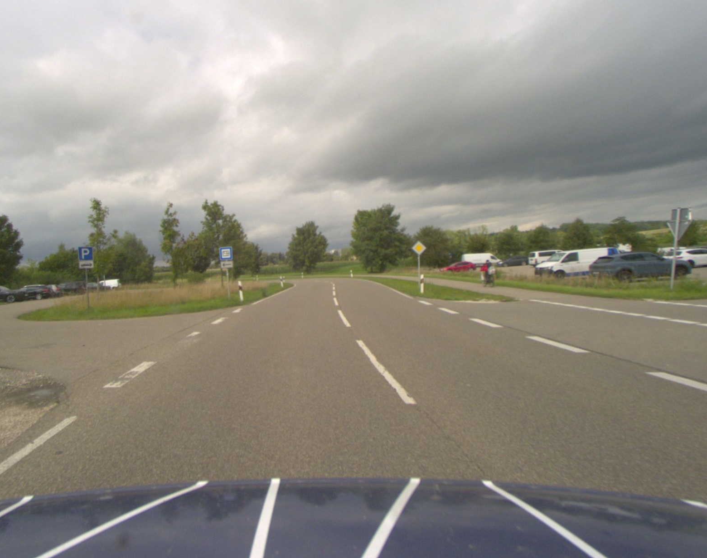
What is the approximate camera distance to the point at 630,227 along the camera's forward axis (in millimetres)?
48164

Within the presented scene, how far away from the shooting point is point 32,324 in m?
13.9

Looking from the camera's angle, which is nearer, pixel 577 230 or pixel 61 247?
pixel 61 247

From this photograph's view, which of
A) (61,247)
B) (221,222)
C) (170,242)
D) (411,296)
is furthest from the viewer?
(61,247)

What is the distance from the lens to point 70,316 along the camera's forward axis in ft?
51.9

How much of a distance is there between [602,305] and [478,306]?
3978 mm

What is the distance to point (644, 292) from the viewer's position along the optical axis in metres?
20.5

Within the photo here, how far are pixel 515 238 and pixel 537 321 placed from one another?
60.3 m

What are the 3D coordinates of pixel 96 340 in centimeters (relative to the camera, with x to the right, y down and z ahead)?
(-653, 157, 944)

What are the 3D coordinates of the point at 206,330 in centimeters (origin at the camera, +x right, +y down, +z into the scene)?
(-406, 140, 1072)

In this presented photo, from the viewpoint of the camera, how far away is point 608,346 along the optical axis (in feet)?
30.2

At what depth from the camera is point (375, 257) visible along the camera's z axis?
219 feet

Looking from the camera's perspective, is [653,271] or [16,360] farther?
[653,271]

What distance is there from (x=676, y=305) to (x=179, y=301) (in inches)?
747

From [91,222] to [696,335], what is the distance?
22.9 metres

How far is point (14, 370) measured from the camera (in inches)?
248

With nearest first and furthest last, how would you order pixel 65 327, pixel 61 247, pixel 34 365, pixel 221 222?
pixel 34 365, pixel 65 327, pixel 221 222, pixel 61 247

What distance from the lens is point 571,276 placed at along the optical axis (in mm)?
29813

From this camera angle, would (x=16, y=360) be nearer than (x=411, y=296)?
Yes

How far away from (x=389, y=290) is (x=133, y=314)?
16047 millimetres

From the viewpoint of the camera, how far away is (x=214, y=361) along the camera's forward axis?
7.14 metres

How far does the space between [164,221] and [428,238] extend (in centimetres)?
5935

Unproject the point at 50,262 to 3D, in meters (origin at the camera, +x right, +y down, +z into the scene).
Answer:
(-49.53, -2.65, 59.21)
